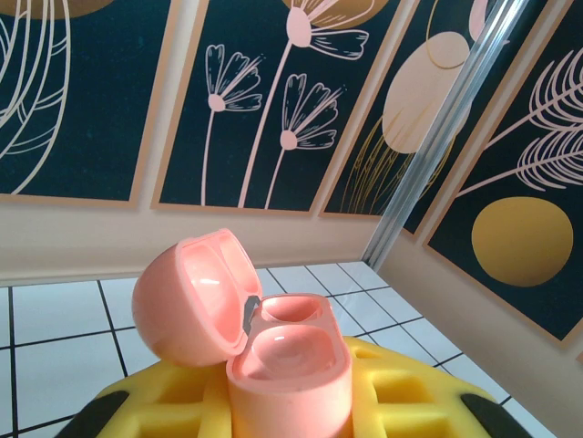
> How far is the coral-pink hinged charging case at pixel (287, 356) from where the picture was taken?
7.1cm
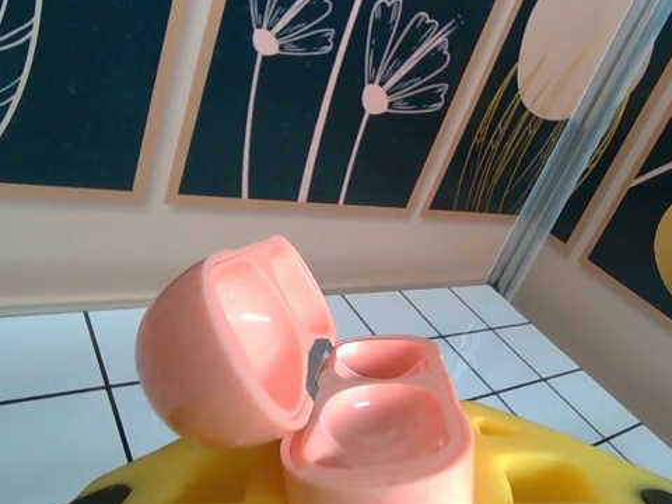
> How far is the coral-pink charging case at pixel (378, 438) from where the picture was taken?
7.0cm
